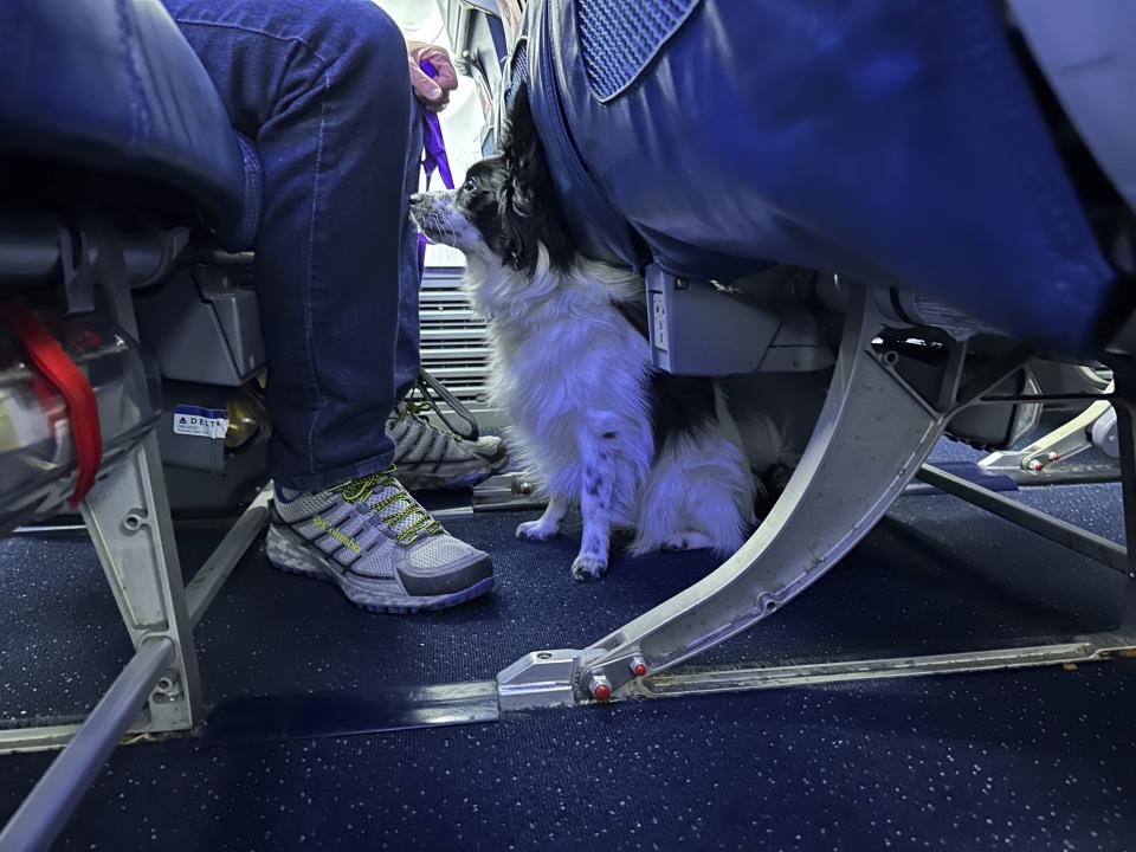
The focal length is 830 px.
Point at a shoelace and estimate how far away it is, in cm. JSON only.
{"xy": [392, 503], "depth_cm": 93.6}
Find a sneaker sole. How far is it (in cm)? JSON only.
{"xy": [362, 598], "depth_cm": 88.6}
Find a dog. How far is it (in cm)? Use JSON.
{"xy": [588, 370], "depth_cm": 104.6}
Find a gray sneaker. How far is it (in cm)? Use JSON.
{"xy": [376, 548], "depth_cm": 90.2}
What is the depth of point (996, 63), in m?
0.343
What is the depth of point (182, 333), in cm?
85.8
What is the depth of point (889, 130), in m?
0.363
